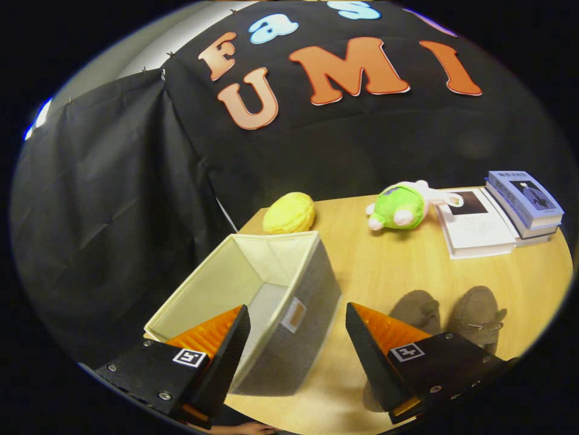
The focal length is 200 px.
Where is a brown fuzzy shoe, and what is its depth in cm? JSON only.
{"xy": [417, 312], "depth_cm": 25.3}
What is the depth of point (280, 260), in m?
0.33
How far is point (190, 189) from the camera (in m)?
0.86
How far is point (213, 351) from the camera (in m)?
0.08
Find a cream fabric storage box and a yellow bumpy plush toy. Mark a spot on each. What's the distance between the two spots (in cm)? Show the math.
Cream fabric storage box: pixel (267, 272), depth ≈ 38.7 cm
Yellow bumpy plush toy: pixel (288, 218), depth ≈ 52.7 cm
Difference across the image ≈ 13.6 cm
Depth difference = 52.7 - 38.7 = 14.0 cm
Straight-line distance = √(difference across the image² + depth difference²) = √(13.6² + 14.0²) = 19.5 cm
